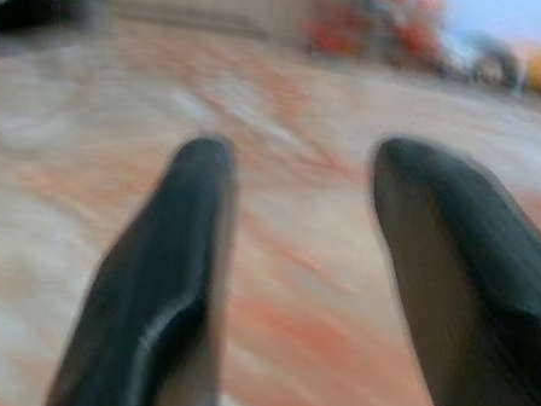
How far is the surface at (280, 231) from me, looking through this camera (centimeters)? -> About 34.9 centimeters from the camera.
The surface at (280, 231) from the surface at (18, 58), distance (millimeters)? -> ~716 millimeters
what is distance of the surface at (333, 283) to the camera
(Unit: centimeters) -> Looks like 30.1 centimeters.
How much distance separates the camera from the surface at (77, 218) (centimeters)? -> Maybe 34.0 centimeters.
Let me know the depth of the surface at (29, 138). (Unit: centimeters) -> Roughly 46.2 centimeters from the viewpoint.
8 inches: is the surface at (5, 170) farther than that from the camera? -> Yes
